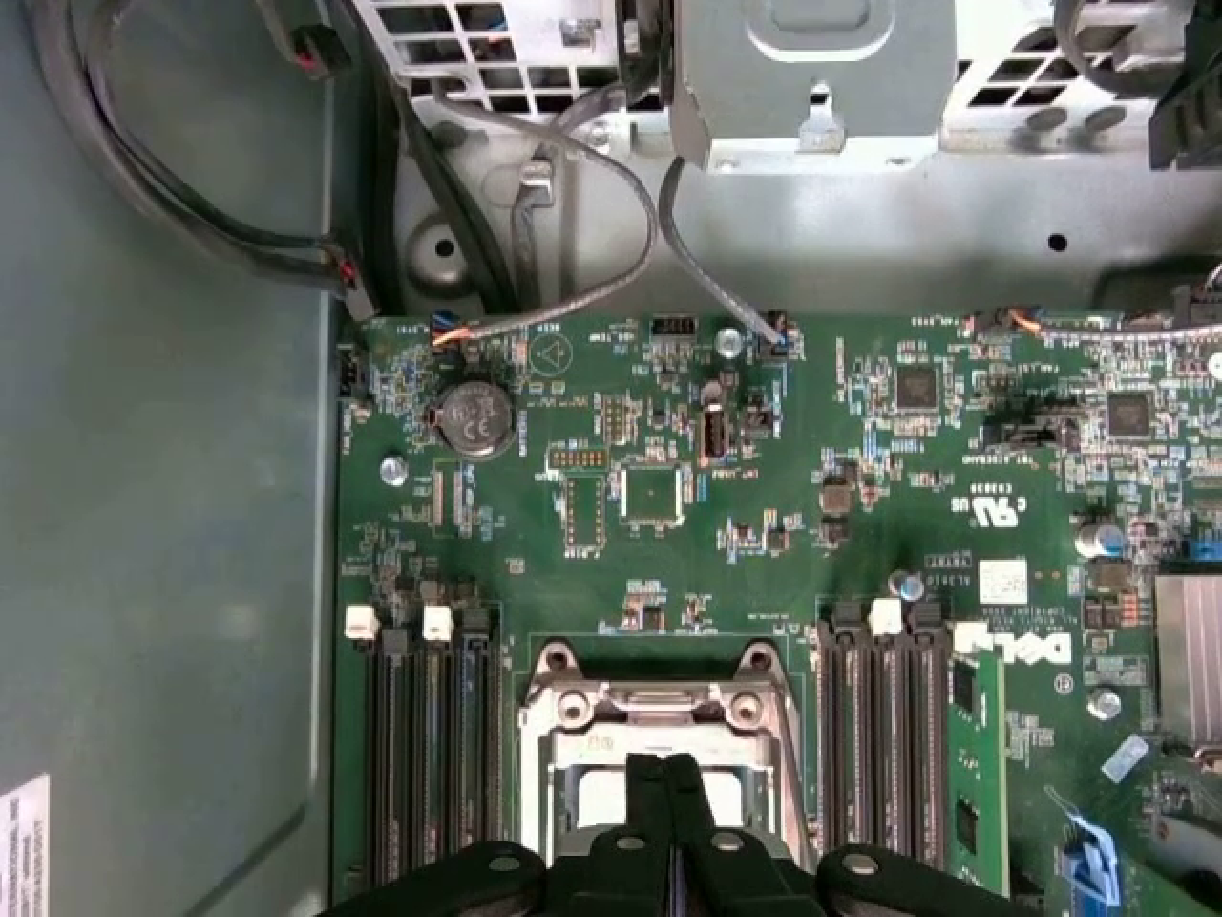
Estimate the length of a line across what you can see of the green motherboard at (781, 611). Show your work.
Physical size ≈ 22.6 cm
Edges: (339, 606), (1156, 617)
Size in the image = √((1156 − 339)² + (617 − 606)²) = 817 px
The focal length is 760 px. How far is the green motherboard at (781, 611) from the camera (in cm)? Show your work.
Depth = focal length × physical size / size in the image = 760 × 22.6 / 817 = 21.0 cm
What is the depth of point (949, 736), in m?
0.198
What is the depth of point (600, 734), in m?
0.201
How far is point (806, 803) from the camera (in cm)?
20.3
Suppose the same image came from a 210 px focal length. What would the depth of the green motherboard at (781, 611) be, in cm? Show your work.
Depth = focal length × physical size / size in the image = 210 × 22.6 / 817 = 5.8 cm
